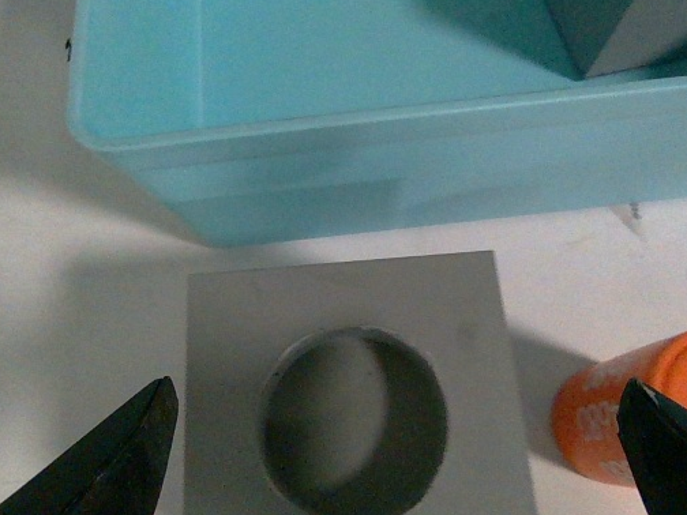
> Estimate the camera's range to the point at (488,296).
153 mm
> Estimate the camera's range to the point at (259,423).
144 mm
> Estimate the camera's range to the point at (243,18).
289 mm
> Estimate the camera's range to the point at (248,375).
147 mm
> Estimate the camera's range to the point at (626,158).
193 mm
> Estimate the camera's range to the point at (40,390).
233 mm
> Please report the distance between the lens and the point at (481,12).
288 mm
